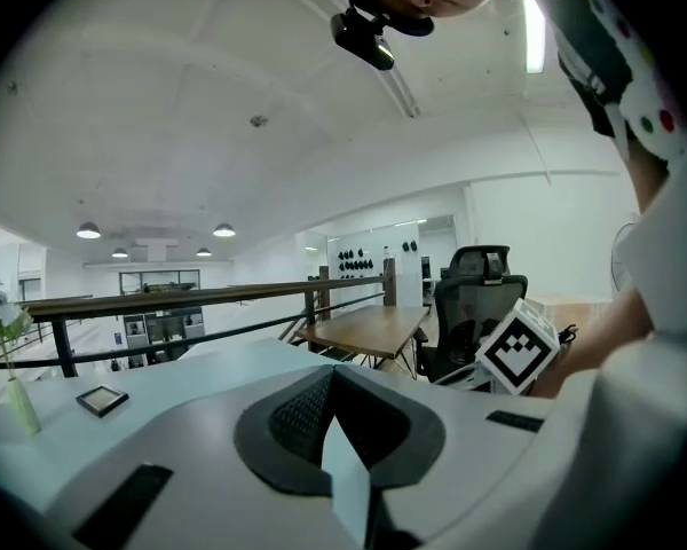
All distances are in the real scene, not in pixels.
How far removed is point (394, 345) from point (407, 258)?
3698 millimetres

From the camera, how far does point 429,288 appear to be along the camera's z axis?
166.35 inches

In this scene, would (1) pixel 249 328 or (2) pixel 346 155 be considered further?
(2) pixel 346 155

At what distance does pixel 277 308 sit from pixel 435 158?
2.879 meters

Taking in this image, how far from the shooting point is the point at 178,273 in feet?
14.007

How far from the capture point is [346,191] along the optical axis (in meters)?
2.764

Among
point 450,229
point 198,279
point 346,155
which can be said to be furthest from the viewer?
point 198,279

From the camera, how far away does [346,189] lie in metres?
2.762

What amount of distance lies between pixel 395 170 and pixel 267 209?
3.169 meters

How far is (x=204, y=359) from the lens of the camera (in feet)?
1.694

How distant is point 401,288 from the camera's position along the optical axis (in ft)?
13.635

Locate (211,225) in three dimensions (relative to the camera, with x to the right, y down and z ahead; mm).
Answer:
(-3889, -1515, 4219)

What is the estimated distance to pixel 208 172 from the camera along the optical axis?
8.373 ft

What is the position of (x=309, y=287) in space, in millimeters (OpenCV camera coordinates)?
(-241, 86, 1208)

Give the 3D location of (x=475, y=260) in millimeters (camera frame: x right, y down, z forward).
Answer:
(611, -70, 693)

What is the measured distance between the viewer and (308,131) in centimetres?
242.9

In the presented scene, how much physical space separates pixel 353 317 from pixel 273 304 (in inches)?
50.53

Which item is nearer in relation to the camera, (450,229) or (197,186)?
(197,186)

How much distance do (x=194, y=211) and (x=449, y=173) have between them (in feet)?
17.582

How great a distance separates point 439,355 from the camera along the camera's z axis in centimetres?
84.0

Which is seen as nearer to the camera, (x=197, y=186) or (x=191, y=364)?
(x=191, y=364)

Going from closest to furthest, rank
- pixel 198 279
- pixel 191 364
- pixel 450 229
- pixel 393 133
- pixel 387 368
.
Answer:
pixel 191 364, pixel 387 368, pixel 393 133, pixel 450 229, pixel 198 279

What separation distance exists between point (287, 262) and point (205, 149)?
298.7cm
